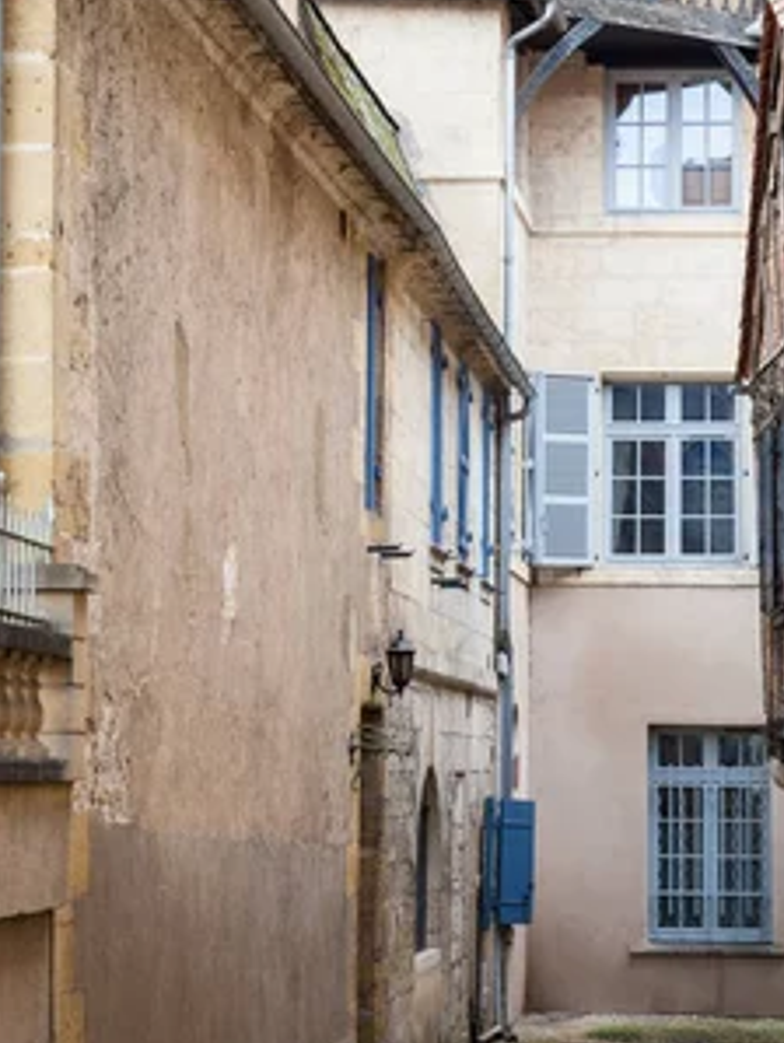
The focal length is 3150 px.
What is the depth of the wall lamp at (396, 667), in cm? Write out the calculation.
Edges: (400, 628), (400, 696)
Actual size ≈ 36.7 cm
Size in pixels = 696 − 628 = 68 px
Distance = focal length × actual size ÷ size in pixels = 3150 × 36.7 ÷ 68 = 1700.1 cm
